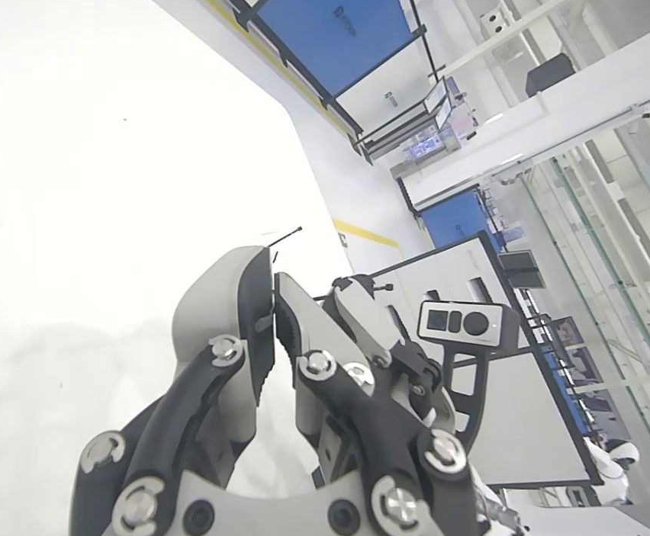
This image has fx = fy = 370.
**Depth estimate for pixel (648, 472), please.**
3648 mm

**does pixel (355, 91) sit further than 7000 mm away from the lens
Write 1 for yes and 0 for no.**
0

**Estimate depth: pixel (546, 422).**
938 mm

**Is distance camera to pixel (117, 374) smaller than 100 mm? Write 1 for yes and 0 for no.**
0

